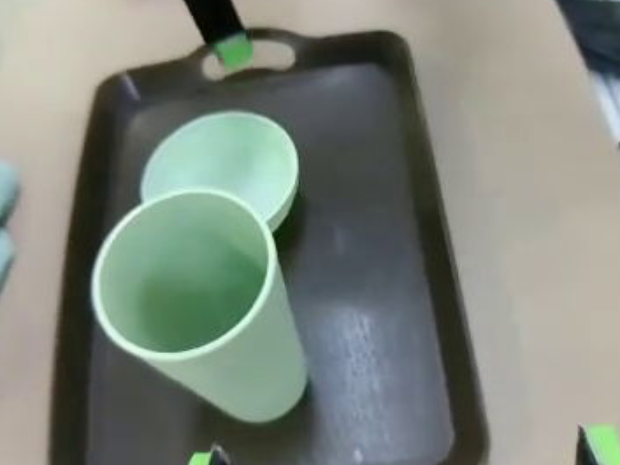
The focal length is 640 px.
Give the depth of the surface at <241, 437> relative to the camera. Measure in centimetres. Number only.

40.2

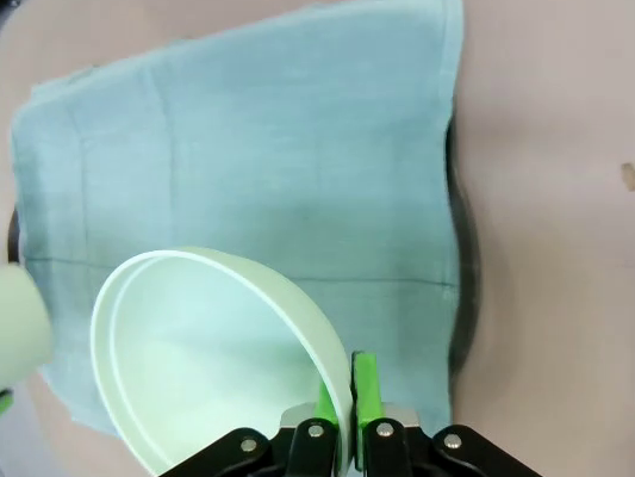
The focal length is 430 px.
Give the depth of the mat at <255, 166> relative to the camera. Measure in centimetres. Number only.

27.0

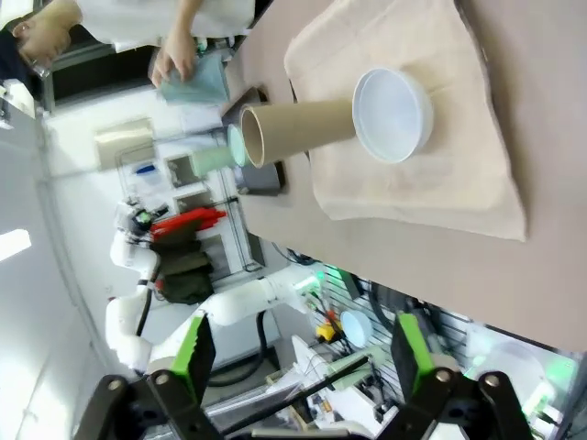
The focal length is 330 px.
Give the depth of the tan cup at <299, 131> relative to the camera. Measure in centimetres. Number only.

43.6

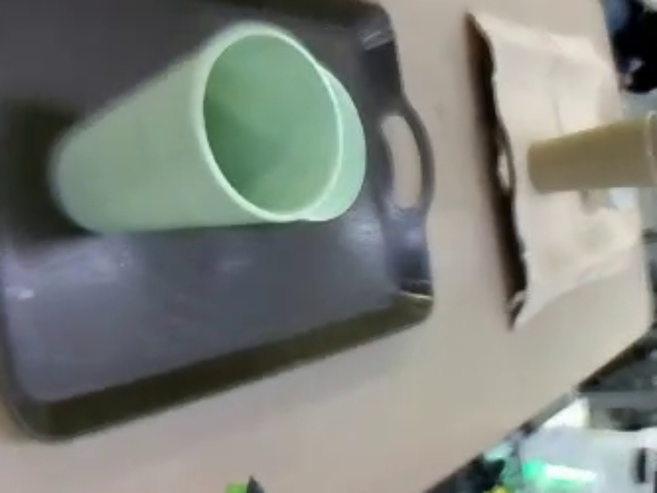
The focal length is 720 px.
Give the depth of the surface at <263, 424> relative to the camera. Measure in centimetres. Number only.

50.6

